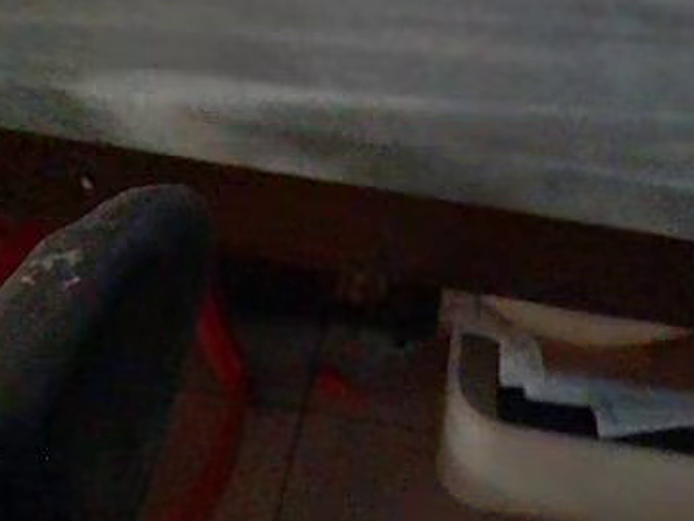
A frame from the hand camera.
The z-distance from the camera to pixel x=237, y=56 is 0.190 m.
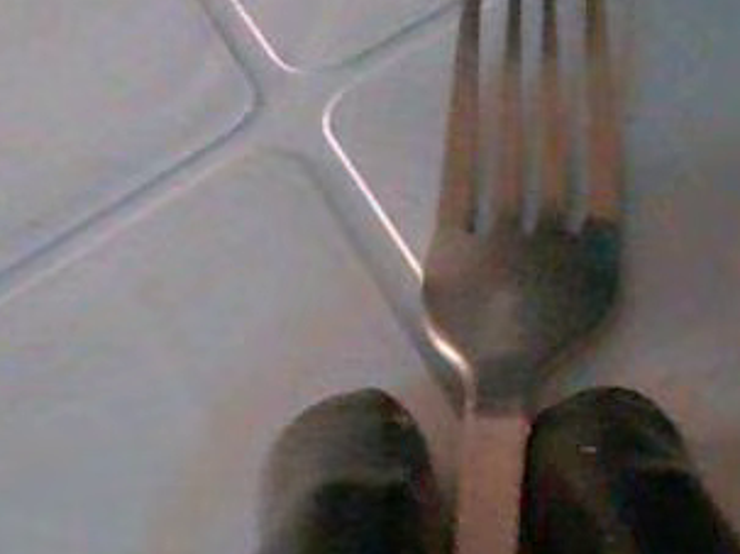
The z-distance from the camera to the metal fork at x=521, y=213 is 0.123 m.
